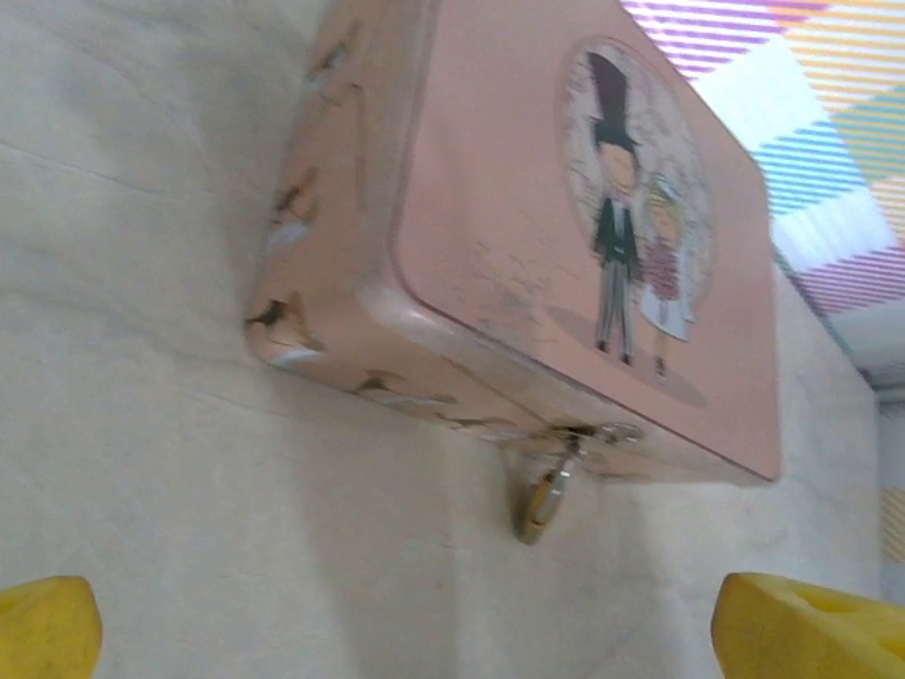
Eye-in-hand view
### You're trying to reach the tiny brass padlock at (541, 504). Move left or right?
Relative to my fingers, the tiny brass padlock at (541, 504) is on my right.

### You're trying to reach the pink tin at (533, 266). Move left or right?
Relative to my fingers, the pink tin at (533, 266) is on my right.

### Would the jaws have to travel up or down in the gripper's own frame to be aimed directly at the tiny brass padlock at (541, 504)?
To aim directly at the tiny brass padlock at (541, 504), the end effector must shift, in its own frame, down.

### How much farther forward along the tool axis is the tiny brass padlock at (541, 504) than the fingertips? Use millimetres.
Along the tool axis, the tiny brass padlock at (541, 504) sits beyond the tool tip by 149 millimetres.

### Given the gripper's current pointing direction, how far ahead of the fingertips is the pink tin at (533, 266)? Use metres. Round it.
Depth-wise, along the approach, the pink tin at (533, 266) lies in front of the fingers by 0.12 metres.

